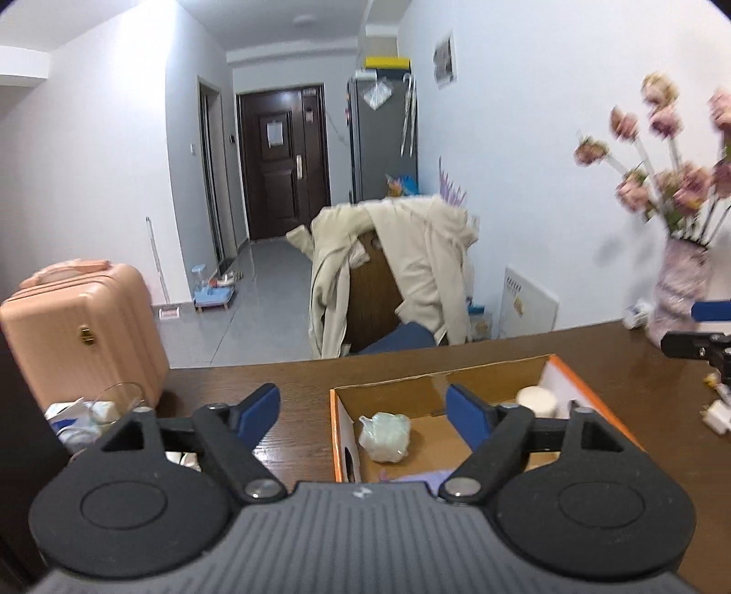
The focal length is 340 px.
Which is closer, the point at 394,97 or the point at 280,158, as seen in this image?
the point at 394,97

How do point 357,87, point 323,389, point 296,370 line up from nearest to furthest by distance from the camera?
point 323,389 < point 296,370 < point 357,87

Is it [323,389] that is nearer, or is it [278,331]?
[323,389]

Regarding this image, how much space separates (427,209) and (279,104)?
384.8 centimetres

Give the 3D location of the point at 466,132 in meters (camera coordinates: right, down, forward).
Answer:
(0.568, -0.971, 1.683)

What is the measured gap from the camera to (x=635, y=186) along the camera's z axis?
1.481 ft

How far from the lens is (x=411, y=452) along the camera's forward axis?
0.40 metres

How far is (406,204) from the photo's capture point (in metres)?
1.05

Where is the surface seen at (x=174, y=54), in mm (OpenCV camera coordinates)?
(-1520, -1994, 1830)

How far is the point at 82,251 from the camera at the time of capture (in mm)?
2148

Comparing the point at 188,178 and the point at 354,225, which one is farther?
the point at 188,178

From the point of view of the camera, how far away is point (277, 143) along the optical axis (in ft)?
13.24

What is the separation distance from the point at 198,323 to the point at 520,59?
2.61m

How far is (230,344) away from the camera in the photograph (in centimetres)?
211.5

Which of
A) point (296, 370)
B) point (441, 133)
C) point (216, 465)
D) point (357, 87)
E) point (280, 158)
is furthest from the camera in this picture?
point (280, 158)

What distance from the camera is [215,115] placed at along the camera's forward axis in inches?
125.99

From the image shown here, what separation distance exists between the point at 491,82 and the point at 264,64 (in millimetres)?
3606

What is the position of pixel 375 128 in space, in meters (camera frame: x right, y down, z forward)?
(0.087, -1.471, 2.570)

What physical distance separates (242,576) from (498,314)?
67.51 inches

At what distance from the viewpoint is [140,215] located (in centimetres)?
216.2

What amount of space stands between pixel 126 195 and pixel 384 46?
2.81 metres

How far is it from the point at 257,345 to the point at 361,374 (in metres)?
1.70

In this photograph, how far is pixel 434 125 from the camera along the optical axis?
7.136 feet
